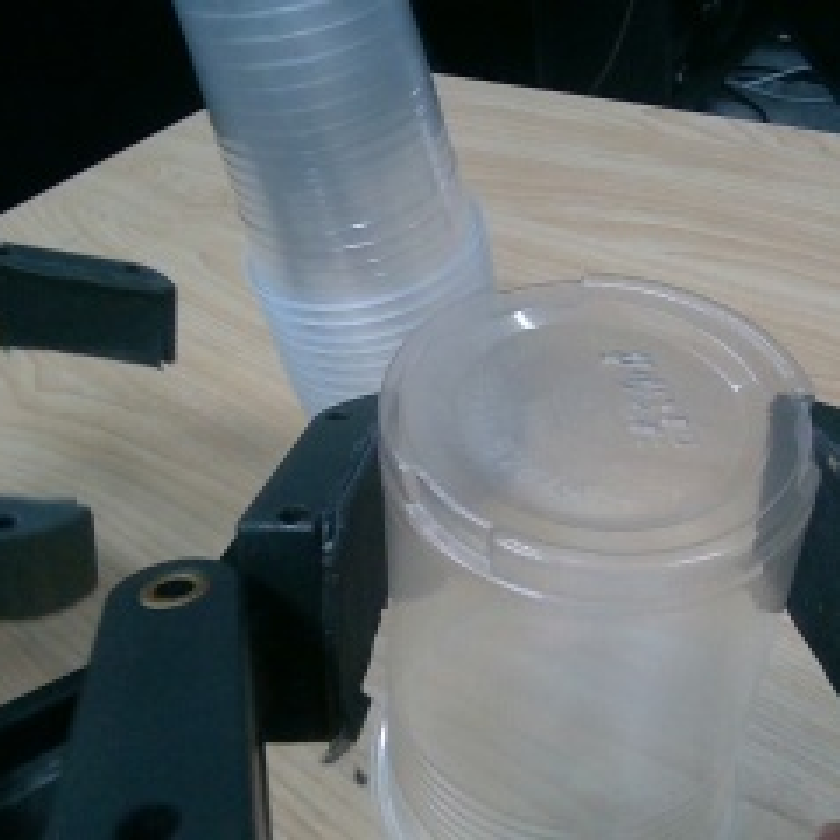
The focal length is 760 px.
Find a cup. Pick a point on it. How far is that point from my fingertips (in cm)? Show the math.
Where the fingertips would meet: pixel (566, 463), depth: about 11.2 cm
Cup: pixel (596, 407), depth: about 9.4 cm
Forward = object depth - fingertip depth = 9.4 - 11.2 = -1.8 cm
Right of the fingertips: about 0.2 cm
Down from the fingertips: about -0.8 cm
Distance = sqrt(forward^2 + right^2 + down^2) = sqrt((-1.8)^2 + 0.2^2 + (-0.8)^2) = 2.0 cm
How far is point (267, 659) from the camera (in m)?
0.07
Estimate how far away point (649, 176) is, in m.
0.41
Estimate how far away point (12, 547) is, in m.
0.12
